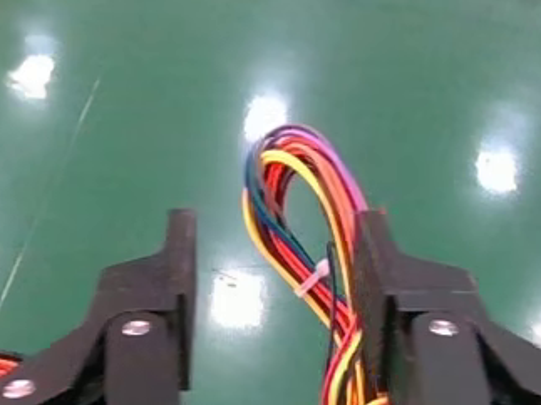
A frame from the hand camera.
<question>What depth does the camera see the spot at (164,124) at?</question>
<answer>80.9 in</answer>
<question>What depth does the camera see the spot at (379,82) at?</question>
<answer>93.6 in</answer>
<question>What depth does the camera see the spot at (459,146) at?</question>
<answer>86.2 in</answer>
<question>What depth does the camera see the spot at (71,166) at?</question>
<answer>73.5 in</answer>
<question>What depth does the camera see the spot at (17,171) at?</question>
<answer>71.7 in</answer>
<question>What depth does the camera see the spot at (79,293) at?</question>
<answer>62.4 in</answer>
